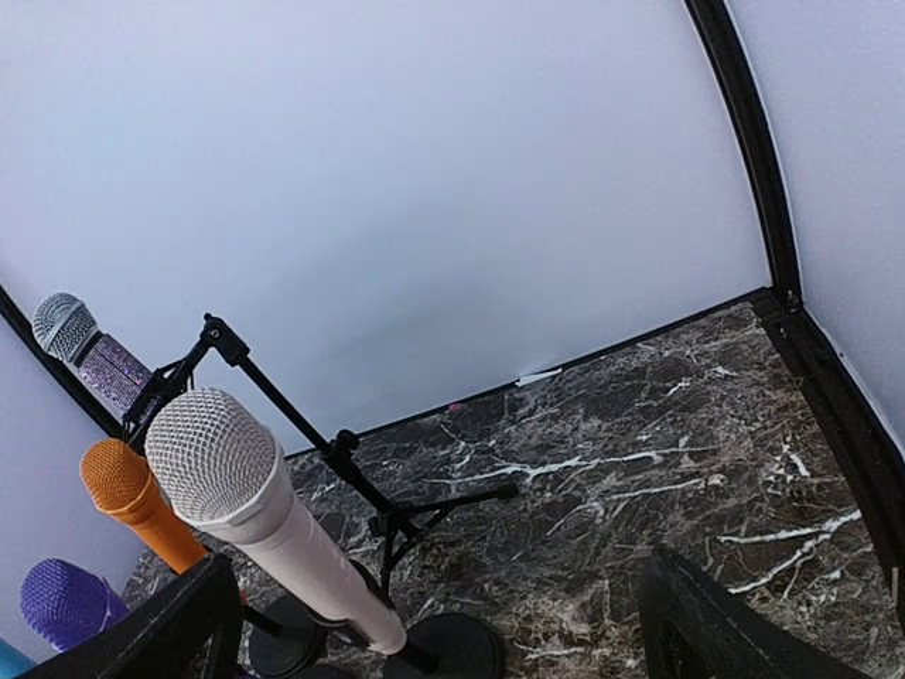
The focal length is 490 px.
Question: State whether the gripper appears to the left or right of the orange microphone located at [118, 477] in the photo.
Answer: right

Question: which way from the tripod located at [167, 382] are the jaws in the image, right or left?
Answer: right

